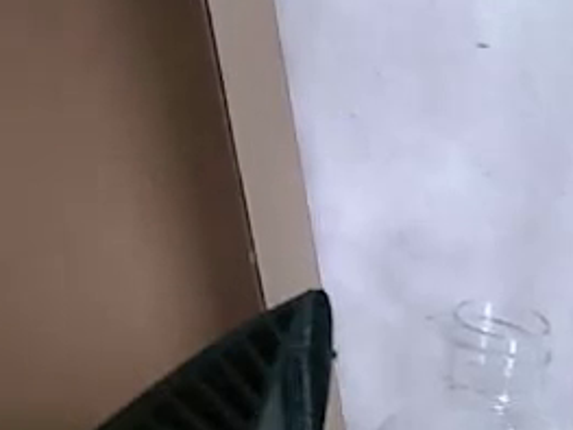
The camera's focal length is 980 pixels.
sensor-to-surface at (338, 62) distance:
18.4 centimeters.
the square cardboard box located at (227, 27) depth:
14.9 centimeters.
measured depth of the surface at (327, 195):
19.0 centimeters.
